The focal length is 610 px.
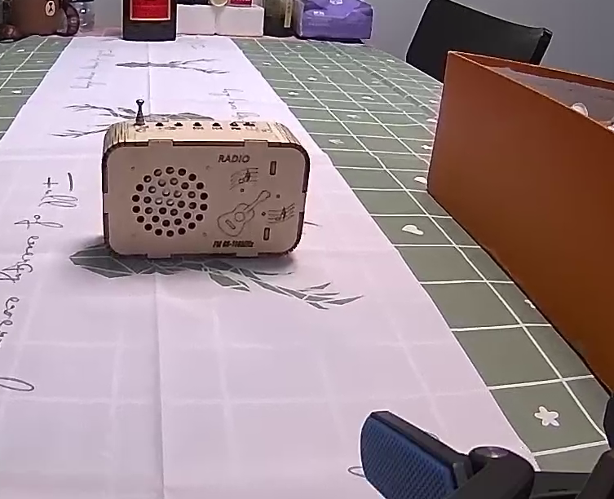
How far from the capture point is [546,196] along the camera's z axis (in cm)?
34.9

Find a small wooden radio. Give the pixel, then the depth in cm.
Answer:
(204, 191), 33.1 cm

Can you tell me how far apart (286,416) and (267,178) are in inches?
5.56

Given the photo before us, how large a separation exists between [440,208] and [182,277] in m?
0.230

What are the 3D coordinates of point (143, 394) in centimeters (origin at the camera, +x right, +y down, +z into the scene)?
(-6.7, 6.1, 24.5)

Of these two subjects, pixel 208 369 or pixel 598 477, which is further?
pixel 208 369

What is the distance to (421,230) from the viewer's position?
432 millimetres

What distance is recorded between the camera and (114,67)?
31.46 inches

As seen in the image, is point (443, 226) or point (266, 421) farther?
point (443, 226)

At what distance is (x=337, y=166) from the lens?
0.527 meters

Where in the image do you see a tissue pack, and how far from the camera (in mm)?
(334, 11), 1166 mm

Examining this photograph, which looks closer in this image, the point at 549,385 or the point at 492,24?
the point at 549,385

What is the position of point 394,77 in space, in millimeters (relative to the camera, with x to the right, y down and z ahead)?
(141, -261, 908)

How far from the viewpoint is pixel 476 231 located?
1.405 ft

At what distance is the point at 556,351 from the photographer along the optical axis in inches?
12.54

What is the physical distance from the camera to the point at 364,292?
13.59 inches

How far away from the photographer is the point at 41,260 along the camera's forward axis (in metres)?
0.326

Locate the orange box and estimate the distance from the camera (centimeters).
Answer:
(603, 227), 30.0 centimeters

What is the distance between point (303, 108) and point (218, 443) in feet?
1.684

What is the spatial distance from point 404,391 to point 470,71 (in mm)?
256
